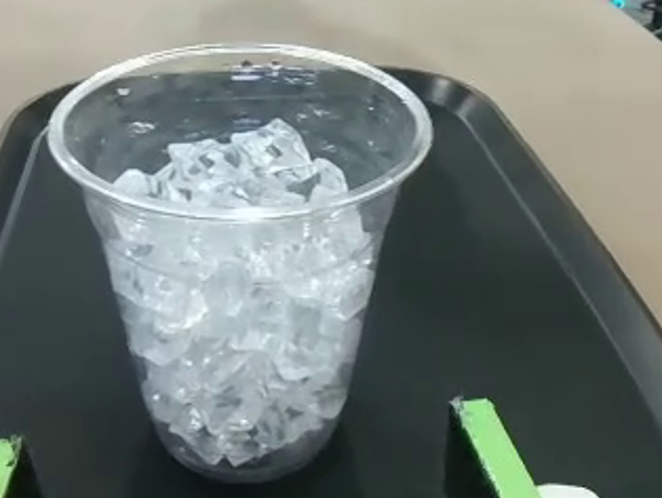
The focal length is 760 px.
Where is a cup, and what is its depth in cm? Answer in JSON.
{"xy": [239, 262], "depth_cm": 16.6}
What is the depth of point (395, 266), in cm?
30.7
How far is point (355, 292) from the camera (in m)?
0.188
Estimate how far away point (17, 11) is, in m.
0.560
